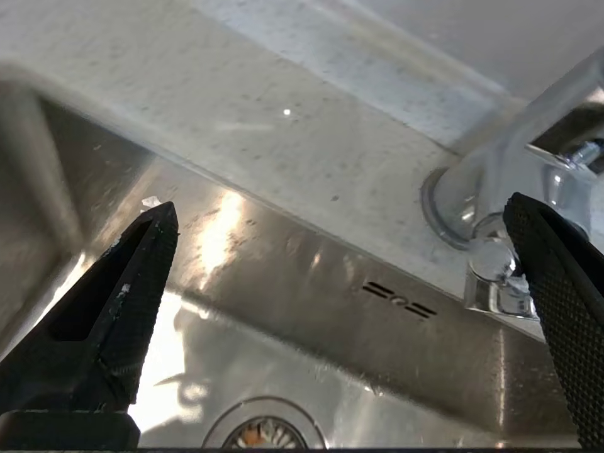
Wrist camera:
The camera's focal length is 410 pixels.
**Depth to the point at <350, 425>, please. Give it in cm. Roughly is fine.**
Approximately 36 centimeters

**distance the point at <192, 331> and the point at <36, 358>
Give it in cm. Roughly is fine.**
Approximately 30 centimeters

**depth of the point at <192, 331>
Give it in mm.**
Approximately 359 millimeters

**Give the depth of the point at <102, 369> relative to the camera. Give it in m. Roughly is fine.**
Approximately 0.07 meters

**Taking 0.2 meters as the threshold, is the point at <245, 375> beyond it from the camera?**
Yes

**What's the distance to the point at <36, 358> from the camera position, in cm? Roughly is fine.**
Approximately 7 centimeters

